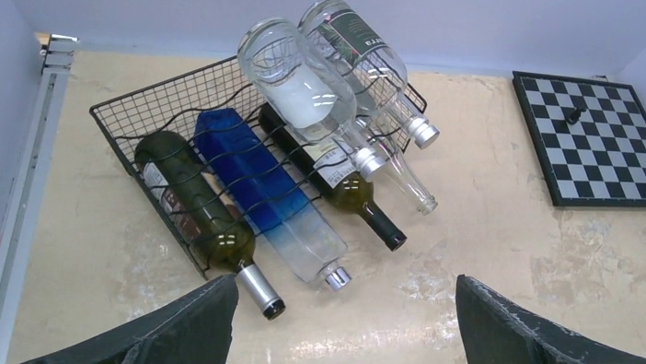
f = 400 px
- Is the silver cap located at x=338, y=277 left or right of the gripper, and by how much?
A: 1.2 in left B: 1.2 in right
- A
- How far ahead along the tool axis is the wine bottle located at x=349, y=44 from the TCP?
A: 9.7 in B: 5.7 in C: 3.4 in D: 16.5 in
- D
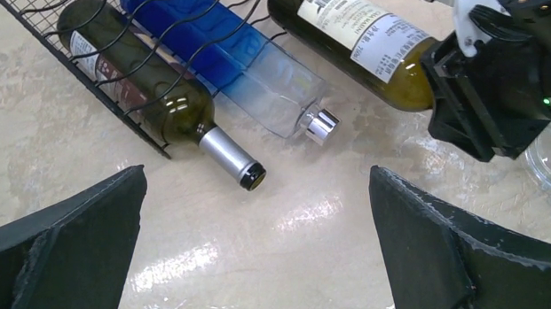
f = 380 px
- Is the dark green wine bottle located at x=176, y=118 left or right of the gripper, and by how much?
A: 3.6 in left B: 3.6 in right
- A
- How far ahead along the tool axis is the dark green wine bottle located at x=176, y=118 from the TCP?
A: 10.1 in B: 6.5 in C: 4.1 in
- B
